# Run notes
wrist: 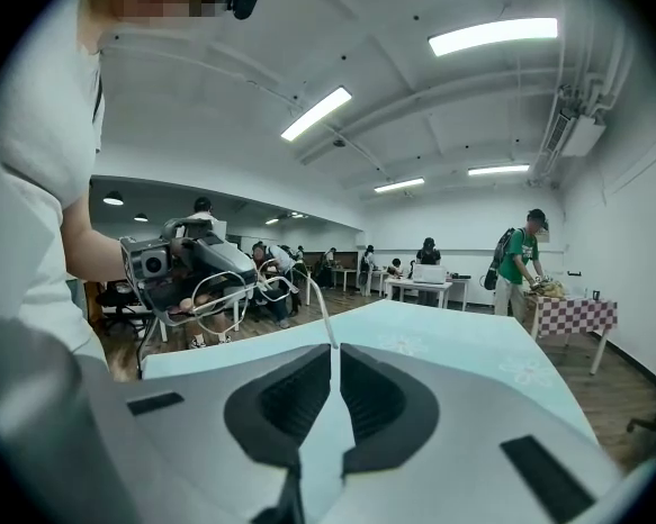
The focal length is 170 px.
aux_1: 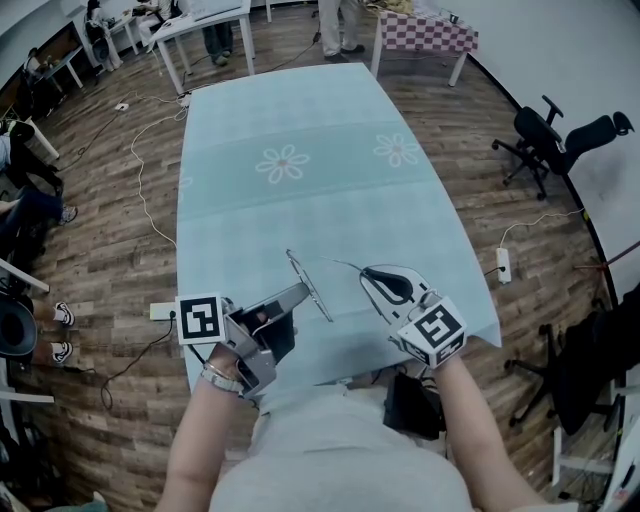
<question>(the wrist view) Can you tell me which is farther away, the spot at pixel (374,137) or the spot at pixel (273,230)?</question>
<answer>spot at pixel (273,230)</answer>
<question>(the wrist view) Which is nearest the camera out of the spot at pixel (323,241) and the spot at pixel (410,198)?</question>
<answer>spot at pixel (410,198)</answer>
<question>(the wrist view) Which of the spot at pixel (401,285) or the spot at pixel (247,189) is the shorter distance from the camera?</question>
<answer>spot at pixel (401,285)</answer>
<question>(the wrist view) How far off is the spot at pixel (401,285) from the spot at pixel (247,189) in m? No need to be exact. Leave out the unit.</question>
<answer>3.4</answer>
